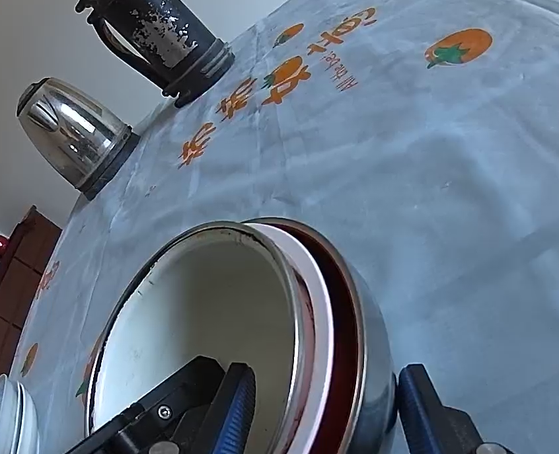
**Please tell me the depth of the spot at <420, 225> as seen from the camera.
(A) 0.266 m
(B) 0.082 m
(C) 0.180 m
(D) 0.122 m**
C

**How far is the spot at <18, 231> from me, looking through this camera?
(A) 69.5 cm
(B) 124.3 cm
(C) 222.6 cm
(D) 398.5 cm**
C

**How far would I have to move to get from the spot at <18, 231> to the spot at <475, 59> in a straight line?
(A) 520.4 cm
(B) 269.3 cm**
B

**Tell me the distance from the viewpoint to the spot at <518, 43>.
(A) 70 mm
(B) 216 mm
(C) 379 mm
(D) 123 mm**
B

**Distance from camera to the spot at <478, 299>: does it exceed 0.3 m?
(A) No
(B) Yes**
A

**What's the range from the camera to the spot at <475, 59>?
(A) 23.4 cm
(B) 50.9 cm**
A

